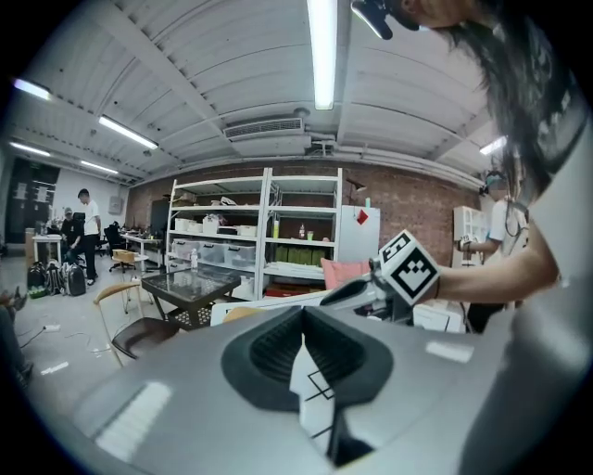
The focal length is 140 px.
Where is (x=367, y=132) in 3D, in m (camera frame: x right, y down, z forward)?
(1.155, -1.828, 1.940)

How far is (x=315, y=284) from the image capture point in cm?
226.1

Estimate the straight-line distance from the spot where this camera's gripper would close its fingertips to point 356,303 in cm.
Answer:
12.3

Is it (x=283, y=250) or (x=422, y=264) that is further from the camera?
(x=283, y=250)

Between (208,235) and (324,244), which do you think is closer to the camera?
(324,244)

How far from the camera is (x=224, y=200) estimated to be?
2069 millimetres

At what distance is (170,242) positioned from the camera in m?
2.22

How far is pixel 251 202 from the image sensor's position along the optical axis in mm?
2575

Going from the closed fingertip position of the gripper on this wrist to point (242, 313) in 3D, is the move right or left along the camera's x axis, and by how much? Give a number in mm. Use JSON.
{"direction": "left", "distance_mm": 188}

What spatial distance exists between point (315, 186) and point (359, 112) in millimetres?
1330

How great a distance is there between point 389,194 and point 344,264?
5.933ft

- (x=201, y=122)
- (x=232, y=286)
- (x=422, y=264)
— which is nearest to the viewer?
(x=422, y=264)

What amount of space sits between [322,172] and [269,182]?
111.7cm

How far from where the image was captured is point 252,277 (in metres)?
2.05

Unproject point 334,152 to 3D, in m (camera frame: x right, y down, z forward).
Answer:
(0.578, -1.469, 2.152)

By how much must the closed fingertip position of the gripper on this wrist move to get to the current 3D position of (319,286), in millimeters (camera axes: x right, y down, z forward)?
(302, 737, 2112)

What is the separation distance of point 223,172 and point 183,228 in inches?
58.92

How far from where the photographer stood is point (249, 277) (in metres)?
2.07

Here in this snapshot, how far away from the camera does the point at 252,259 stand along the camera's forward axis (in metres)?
1.89

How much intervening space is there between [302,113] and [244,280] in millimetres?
2382

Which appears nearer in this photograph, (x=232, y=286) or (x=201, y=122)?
(x=232, y=286)

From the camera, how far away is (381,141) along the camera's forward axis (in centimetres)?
208.8

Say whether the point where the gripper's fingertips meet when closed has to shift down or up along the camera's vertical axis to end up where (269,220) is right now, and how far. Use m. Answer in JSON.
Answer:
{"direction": "up", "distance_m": 0.345}

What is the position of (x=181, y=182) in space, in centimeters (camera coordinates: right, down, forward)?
(-312.4, -146.8, 287.9)

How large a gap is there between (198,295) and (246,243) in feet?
5.11

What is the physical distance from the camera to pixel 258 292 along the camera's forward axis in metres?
1.85

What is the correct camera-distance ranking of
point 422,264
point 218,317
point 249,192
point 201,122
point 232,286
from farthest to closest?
1. point 249,192
2. point 201,122
3. point 232,286
4. point 218,317
5. point 422,264
